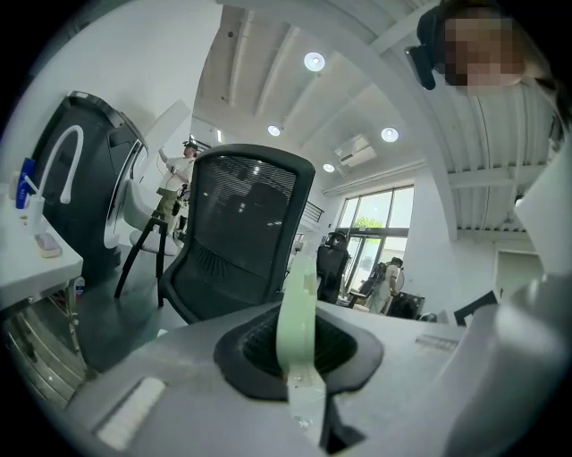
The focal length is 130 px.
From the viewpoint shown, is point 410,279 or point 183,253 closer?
point 183,253

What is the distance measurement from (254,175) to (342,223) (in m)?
6.006

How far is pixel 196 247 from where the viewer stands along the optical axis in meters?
0.457

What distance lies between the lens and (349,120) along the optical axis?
3.612m

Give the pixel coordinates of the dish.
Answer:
(261, 344)

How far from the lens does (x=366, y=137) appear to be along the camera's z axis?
3.636 m

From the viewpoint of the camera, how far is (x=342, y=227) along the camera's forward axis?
5.691 m

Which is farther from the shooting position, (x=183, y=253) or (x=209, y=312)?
(x=183, y=253)

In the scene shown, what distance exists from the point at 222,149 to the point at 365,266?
482.5 centimetres

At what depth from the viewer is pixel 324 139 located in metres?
4.823

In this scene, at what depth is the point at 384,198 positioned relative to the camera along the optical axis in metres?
4.319

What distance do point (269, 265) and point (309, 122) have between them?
6.065 meters

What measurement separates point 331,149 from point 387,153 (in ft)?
7.551

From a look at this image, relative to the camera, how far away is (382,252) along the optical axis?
378.3 centimetres

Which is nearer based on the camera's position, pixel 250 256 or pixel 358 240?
pixel 250 256

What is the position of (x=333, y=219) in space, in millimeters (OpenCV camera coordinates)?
(2008, -596, 5993)

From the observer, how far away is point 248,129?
4.914 meters

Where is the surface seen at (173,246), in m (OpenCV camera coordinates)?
(-0.874, 0.111, 0.824)
